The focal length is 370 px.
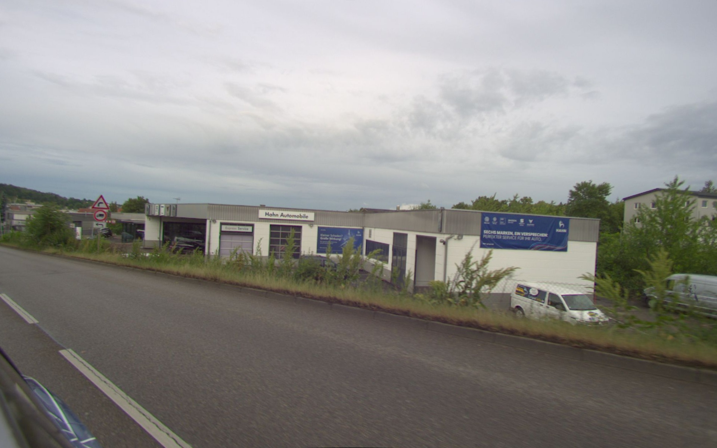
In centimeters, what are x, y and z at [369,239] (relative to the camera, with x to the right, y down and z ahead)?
(159, 158, 3556)

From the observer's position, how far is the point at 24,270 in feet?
46.9

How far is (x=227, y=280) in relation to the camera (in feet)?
31.2

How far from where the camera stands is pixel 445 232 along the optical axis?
67.8 feet

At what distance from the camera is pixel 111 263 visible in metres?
15.2

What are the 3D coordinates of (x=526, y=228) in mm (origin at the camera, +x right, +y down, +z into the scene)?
(10170, 314, 21812)

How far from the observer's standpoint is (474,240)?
21.2 metres

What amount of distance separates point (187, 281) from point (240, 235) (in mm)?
25027

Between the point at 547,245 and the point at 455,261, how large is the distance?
19.8ft

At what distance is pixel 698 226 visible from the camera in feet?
97.6

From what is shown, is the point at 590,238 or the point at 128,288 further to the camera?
the point at 590,238

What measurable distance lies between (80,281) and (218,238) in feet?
78.0

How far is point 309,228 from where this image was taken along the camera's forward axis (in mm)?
36289

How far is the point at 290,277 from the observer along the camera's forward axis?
9.53 metres

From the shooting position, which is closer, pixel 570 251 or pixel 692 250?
pixel 570 251

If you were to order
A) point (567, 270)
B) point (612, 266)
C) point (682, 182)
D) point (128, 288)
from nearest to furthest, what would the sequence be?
point (128, 288) < point (567, 270) < point (682, 182) < point (612, 266)

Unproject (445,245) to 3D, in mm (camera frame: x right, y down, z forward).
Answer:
(5157, 1201, 20703)

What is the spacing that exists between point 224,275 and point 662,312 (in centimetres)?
2742

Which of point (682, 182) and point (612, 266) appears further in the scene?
point (612, 266)

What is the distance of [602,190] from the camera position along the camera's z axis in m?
77.8

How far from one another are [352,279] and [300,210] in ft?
90.3

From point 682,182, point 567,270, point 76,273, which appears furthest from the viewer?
point 682,182

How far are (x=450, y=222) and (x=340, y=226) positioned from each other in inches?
689
